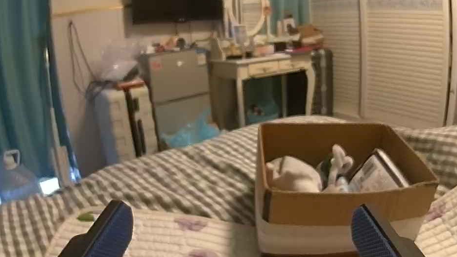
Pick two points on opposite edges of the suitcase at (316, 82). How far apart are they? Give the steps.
True size ≈ 40.5 cm
Edges: (287, 82), (333, 82)
Size in pixels = 333 - 287 = 46 px
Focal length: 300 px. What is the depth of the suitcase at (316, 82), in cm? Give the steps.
Depth = focal length * true size / size in pixels = 300 * 40.5 / 46 = 264.1 cm
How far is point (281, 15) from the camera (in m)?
2.576
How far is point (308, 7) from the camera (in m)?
2.759
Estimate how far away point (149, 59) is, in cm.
168.6
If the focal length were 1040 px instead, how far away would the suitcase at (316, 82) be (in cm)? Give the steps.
Depth = focal length * true size / size in pixels = 1040 * 40.5 / 46 = 915.7 cm
